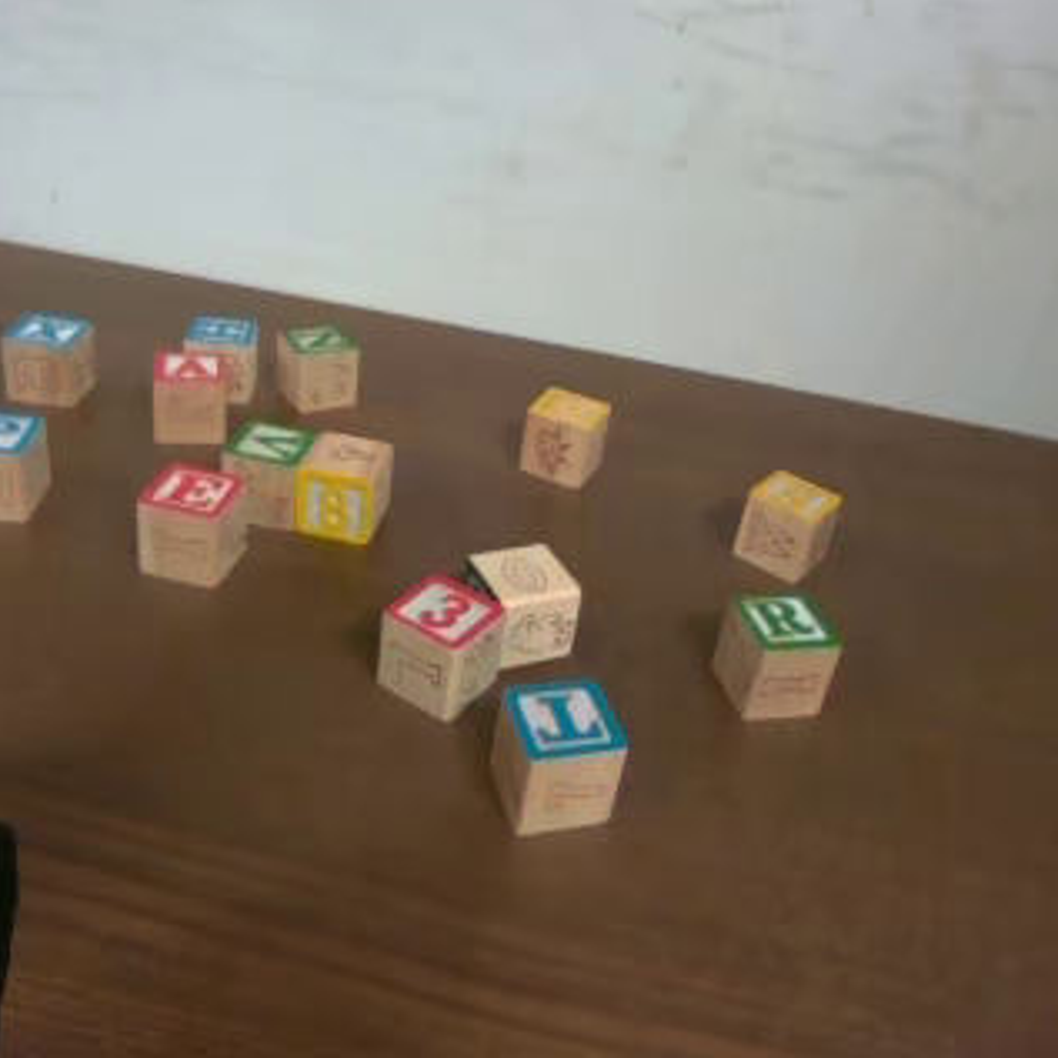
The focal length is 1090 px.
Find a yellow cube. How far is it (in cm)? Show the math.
Pixel: (345, 475)
Endpoints: (337, 537), (349, 438)
Size in the image = sqrt((349 - 337)**2 + (537 - 438)**2) = 100 px
Real size ~ 3.9 cm
Depth = focal length * real size / size in the image = 1090 * 3.9 / 100 = 42.5 cm
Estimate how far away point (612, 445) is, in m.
0.533
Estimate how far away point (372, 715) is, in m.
0.348
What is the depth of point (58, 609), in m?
0.372
